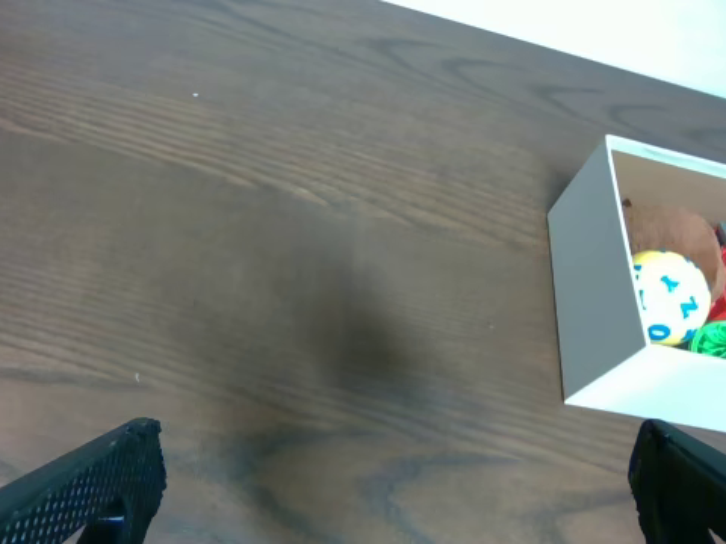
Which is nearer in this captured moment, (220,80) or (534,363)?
(534,363)

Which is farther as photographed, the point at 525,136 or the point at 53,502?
the point at 525,136

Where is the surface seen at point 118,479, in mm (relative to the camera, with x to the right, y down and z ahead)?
(-42, 36, 87)

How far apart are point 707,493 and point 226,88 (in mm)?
496

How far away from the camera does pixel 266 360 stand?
340 mm

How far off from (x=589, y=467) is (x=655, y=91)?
512 millimetres

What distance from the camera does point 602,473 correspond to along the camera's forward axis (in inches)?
13.04

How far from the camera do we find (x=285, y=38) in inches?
21.13

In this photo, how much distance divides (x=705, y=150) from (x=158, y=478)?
0.67 m

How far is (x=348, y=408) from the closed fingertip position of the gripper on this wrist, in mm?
243

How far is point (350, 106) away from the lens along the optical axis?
495mm

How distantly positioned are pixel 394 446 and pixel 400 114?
33.0 cm

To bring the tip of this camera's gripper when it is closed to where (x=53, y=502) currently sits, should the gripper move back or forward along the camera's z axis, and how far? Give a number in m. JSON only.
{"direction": "back", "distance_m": 0.022}

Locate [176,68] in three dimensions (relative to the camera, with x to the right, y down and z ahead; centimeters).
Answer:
(-17.9, -19.6, 48.2)

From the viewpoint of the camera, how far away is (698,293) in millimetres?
299

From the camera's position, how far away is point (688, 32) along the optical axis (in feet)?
1.87

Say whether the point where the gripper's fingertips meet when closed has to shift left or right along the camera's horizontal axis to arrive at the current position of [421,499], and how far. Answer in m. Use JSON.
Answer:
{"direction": "right", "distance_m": 0.032}

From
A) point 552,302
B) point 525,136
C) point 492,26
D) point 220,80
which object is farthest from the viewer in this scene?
point 492,26

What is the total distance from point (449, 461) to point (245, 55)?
435 mm

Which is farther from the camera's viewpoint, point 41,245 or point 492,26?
point 492,26

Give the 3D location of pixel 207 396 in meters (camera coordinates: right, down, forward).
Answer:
(-0.099, 0.080, 0.321)

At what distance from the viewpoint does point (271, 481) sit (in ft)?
0.98

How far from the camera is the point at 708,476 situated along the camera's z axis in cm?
6.8

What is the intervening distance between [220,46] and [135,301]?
30.2 cm

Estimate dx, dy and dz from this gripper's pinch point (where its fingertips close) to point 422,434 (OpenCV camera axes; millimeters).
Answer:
(36, 75, 233)

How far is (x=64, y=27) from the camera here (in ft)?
1.60

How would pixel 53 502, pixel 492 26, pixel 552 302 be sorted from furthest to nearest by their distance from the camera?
1. pixel 492 26
2. pixel 552 302
3. pixel 53 502
